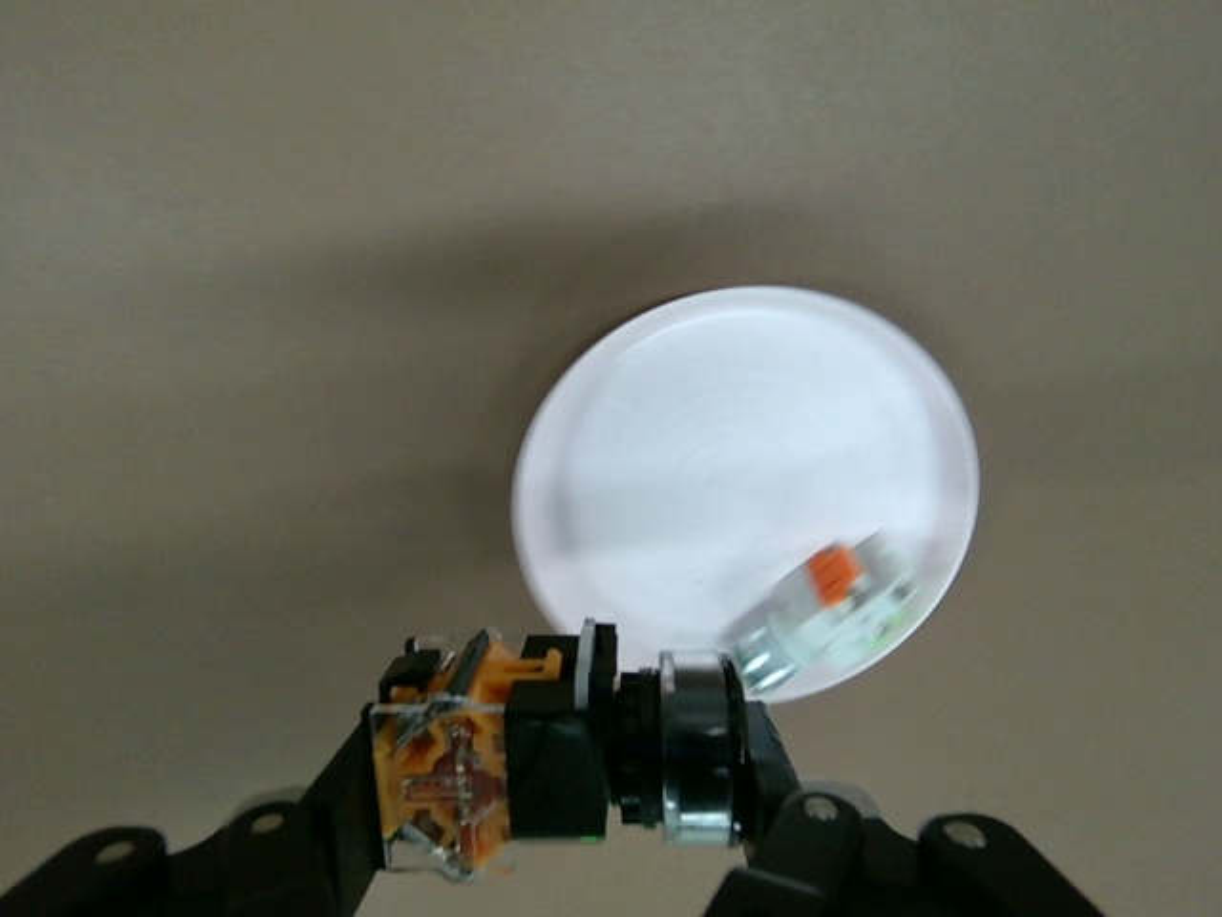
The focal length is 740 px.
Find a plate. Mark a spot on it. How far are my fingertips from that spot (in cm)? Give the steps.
Where the fingertips would meet: at (566, 730), depth ≈ 16.4 cm
Plate: at (749, 428), depth ≈ 30.2 cm
Ahead = object depth - fingertip depth = 30.2 - 16.4 = 13.8 cm
Right of the fingertips ≈ 6.5 cm
Down from the fingertips ≈ -7.3 cm
Distance = √(ahead² + right² + down²) = √(13.8² + 6.5² + (-7.3)²) = 16.9 cm
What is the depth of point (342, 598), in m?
0.341
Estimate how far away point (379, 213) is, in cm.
27.9
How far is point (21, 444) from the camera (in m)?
0.317
